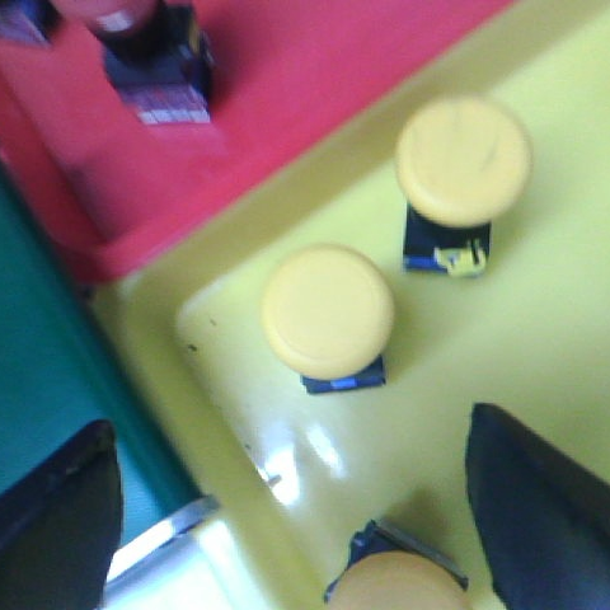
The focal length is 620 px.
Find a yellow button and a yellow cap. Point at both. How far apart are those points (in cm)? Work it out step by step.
Yellow button: pixel (395, 578), depth ≈ 15.7 cm
Yellow cap: pixel (463, 151), depth ≈ 18.0 cm
Offset in the image plane ≈ 11.4 cm
Depth offset = 18.0 − 15.7 = 2.3 cm
Distance = √(offset in the image plane² + depth offset²) = √(11.4² + 2.3²) = 11.6 cm
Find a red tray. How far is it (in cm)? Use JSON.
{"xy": [116, 187], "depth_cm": 27.9}
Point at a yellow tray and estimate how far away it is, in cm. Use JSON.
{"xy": [573, 333], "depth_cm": 23.6}
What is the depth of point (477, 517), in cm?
11.1
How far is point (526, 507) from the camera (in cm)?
9.1
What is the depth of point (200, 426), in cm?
23.1
